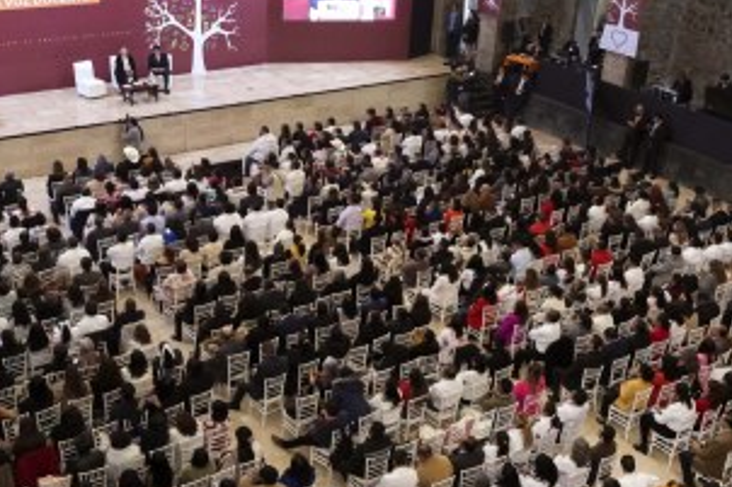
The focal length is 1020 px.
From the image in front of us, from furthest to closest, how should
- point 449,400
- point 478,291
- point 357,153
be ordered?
point 357,153 > point 478,291 > point 449,400

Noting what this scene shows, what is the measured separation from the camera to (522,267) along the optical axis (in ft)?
50.1

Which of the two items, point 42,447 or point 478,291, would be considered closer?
point 42,447

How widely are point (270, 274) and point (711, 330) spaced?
19.9 ft

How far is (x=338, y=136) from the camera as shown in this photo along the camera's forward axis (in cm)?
2002

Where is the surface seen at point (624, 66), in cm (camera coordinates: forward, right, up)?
(2293, 573, 391)

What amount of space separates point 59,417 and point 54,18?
1448 cm

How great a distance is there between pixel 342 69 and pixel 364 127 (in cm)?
499

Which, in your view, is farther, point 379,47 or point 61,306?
point 379,47

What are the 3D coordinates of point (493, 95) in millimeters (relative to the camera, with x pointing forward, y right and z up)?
(25634, 3158, 3651)

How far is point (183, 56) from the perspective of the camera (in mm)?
25129

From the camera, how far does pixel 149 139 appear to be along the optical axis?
71.0 ft

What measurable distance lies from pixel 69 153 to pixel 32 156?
31.5 inches

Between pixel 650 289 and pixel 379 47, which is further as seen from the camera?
pixel 379 47

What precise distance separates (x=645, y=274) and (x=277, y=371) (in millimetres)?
6159

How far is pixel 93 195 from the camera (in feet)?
55.0

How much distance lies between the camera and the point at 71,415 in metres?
10.2

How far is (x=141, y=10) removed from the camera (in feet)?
79.2

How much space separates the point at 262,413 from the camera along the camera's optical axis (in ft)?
40.3

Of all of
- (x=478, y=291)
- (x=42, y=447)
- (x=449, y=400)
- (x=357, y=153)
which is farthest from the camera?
(x=357, y=153)

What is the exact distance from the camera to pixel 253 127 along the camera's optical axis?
908 inches

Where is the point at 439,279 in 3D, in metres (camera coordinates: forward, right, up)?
(14.58, 1.05, -0.52)

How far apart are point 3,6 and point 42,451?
14853mm
